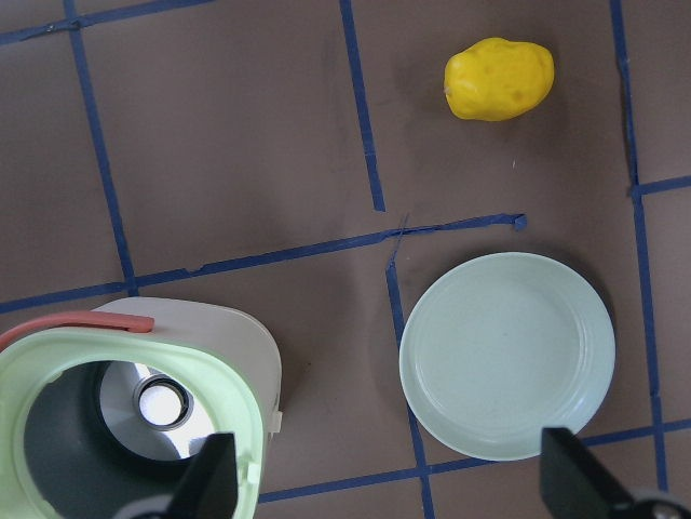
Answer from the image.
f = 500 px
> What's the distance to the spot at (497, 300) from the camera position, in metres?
0.471 m
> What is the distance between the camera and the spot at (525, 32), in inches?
17.6 in
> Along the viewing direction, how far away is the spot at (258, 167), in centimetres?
46.1 cm
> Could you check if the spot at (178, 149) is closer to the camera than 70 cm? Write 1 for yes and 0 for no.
1
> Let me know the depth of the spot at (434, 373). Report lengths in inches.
18.8 in
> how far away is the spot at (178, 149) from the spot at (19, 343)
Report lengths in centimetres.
21.5 cm
